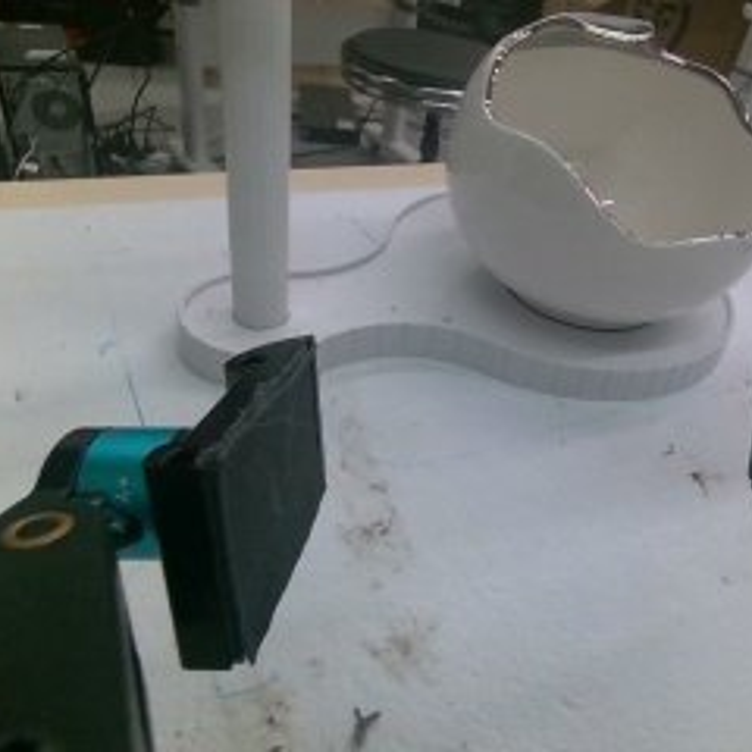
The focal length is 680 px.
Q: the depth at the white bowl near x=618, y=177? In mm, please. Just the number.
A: 331
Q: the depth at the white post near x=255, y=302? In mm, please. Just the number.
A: 243
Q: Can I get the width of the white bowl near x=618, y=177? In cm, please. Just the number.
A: 12.2
